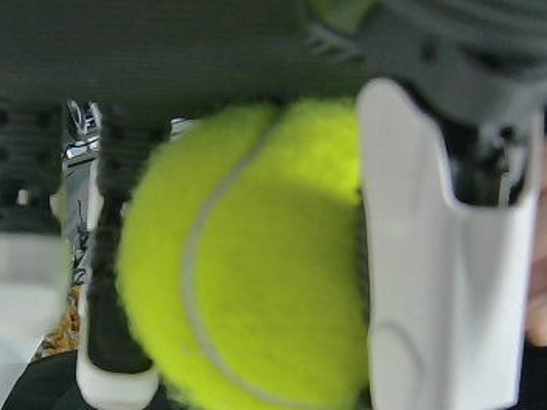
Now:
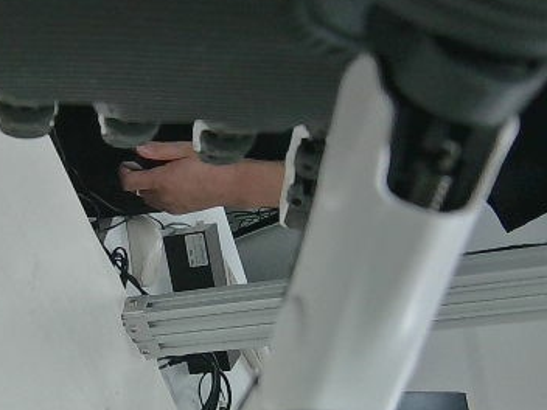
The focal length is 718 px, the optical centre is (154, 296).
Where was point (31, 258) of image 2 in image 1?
out of view
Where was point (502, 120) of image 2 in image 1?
on the gripper
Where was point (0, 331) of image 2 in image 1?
out of view
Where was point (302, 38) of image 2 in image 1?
on the gripper
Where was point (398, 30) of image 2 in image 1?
on the gripper
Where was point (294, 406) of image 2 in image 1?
on the gripper
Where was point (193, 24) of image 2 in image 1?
on the gripper
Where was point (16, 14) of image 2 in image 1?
on the gripper
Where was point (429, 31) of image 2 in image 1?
on the gripper
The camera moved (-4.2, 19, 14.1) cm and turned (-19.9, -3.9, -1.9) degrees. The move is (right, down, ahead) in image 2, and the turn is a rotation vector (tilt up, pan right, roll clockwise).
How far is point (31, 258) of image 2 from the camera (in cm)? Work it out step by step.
Same point in image 1: out of view, so can't triangulate
Depth by eye ≈ 57.1 cm
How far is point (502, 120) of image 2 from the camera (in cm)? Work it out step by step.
Same point in image 1: it moves with the camera, so can't triangulate
Depth by eye ≈ 7.7 cm
